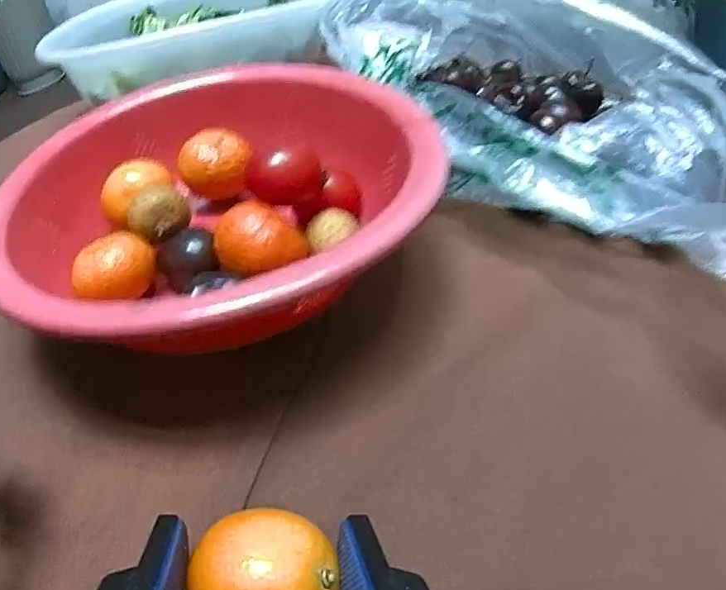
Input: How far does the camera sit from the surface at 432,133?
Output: 19.6 cm
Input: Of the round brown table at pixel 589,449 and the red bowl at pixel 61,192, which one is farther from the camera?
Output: The red bowl
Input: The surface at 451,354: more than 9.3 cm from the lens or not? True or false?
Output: True
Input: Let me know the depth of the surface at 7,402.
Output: 17.1 cm
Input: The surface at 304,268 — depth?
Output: 13.8 cm
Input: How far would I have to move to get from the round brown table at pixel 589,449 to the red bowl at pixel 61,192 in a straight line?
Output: 25.6 cm
